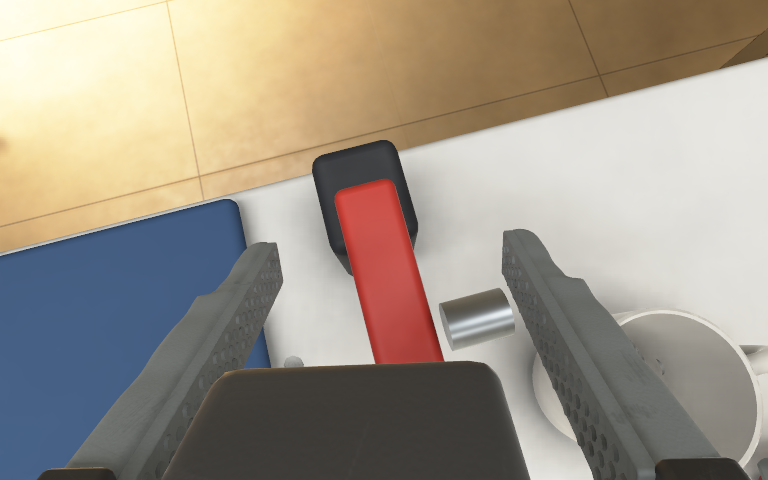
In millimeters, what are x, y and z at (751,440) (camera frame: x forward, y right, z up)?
(219, 175, -96)

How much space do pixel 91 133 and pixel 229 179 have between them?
1.449 feet

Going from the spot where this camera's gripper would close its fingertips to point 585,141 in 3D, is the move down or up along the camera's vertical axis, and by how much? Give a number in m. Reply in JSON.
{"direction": "up", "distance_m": 0.082}

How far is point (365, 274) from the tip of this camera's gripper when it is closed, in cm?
4.1

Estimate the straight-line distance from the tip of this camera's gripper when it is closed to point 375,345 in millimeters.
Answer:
52

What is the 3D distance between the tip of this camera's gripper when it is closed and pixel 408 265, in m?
0.040

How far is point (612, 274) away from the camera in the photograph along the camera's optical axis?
0.332 metres

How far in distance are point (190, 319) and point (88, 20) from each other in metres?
1.718

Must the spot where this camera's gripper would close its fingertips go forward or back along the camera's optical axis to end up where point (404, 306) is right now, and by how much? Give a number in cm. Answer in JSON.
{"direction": "forward", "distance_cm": 3.5}

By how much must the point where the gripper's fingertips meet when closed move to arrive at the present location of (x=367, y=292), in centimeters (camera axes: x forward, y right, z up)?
(3.7, -1.0, -1.7)

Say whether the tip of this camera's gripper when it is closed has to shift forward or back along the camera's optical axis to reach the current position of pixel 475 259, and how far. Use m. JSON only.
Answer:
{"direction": "forward", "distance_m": 0.167}

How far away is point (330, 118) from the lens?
134.1 cm

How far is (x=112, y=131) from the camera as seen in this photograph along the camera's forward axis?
134.6 centimetres

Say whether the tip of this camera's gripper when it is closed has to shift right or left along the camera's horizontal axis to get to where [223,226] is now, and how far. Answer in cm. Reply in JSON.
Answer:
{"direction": "left", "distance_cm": 11.6}

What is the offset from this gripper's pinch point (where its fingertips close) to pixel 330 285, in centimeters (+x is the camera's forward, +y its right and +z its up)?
(16.5, -4.1, -2.7)

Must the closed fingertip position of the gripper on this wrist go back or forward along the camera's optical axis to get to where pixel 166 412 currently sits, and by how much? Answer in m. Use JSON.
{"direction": "back", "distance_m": 0.078}

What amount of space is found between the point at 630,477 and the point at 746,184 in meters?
0.364

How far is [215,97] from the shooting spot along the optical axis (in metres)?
1.363

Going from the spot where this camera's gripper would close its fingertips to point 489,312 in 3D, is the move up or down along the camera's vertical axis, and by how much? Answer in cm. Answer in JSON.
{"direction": "down", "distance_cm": 2.5}

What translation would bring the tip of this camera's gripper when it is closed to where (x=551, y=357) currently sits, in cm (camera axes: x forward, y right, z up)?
(-5.5, 3.9, -2.3)
